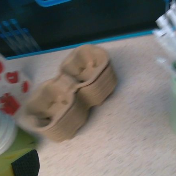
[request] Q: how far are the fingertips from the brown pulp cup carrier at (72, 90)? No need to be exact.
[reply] 24 cm
